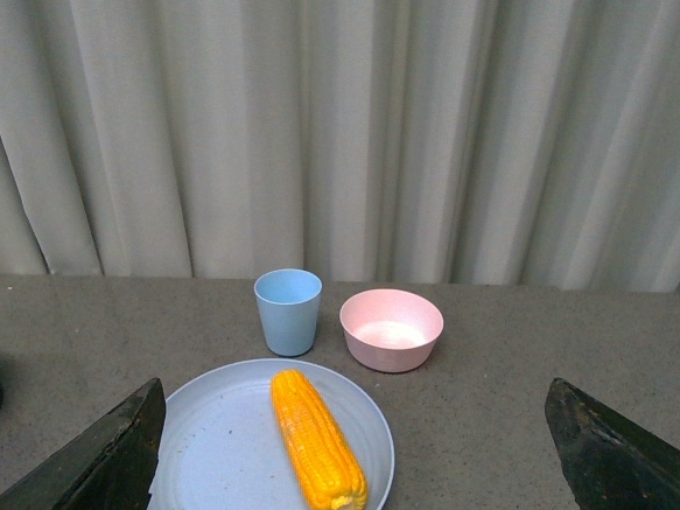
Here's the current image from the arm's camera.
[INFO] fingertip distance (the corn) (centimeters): 29.8
